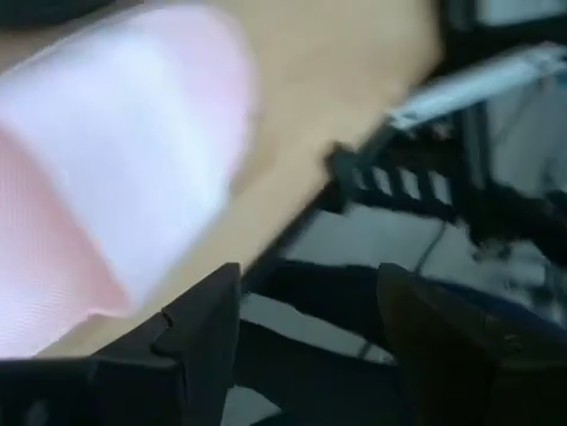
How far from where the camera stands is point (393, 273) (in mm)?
97

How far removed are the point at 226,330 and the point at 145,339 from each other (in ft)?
0.084

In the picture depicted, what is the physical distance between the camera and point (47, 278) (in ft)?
0.454

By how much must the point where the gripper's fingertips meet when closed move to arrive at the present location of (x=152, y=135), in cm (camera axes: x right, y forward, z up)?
(-5.7, 3.0, 4.8)

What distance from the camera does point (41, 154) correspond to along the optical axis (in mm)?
111

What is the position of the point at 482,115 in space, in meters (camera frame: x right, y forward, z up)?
(0.228, 0.440, 0.112)

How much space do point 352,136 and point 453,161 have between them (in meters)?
0.214

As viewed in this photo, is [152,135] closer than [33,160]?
No

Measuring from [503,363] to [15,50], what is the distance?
0.193 metres

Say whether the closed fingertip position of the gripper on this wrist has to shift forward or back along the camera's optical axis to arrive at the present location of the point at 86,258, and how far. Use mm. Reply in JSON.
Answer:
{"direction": "forward", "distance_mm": 22}

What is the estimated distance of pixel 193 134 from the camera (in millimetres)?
154

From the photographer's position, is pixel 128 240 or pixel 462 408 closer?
pixel 462 408

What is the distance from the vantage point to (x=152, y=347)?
0.200 feet

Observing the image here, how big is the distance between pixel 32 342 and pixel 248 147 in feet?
0.517

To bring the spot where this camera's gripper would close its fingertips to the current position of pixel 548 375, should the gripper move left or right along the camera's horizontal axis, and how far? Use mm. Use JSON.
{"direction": "right", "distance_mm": 26}

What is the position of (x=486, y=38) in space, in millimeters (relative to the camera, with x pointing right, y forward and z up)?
(192, 363, 165)

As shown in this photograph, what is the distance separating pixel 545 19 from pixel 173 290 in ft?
1.226

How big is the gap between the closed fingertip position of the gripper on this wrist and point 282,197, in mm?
171

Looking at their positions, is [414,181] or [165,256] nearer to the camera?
[165,256]

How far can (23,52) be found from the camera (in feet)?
0.509

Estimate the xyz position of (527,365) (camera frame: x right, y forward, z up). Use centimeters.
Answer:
(3.6, 5.5, -2.2)

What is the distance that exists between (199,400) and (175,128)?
107 mm

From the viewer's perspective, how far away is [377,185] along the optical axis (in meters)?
0.575

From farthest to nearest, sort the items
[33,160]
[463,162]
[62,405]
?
[463,162]
[33,160]
[62,405]

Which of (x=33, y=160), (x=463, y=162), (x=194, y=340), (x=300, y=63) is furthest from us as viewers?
(x=463, y=162)

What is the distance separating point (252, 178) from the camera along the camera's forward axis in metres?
0.255

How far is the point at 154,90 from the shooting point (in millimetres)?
141
